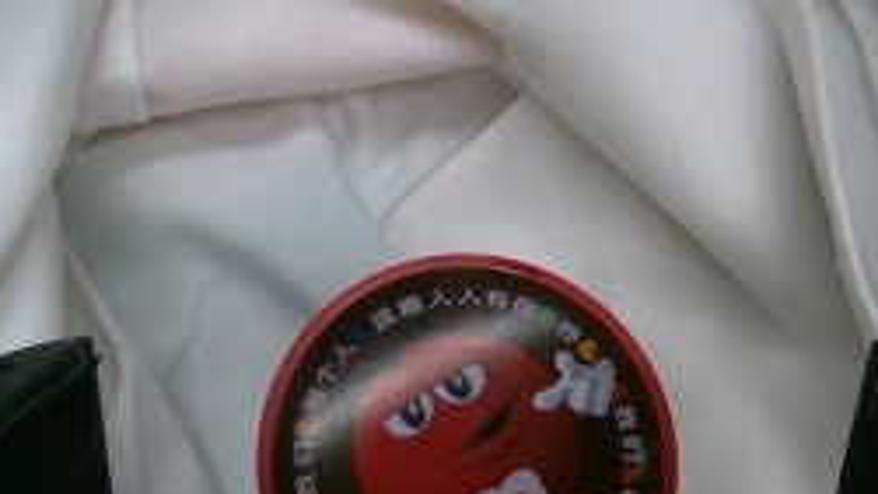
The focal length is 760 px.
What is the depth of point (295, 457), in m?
0.113
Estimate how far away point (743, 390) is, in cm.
18.4
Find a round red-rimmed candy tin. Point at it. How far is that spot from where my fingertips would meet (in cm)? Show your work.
Where the fingertips would meet: at (487, 378), depth ≈ 11.2 cm
Round red-rimmed candy tin: at (466, 443), depth ≈ 11.3 cm
Ahead = object depth - fingertip depth = 11.3 - 11.2 = 0.1 cm
Right of the fingertips ≈ -0.3 cm
Down from the fingertips ≈ 1.0 cm
Straight-line distance = √(ahead² + right² + down²) = √(0.1² + (-0.3)² + 1.0²) = 1.0 cm
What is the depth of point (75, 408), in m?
0.083
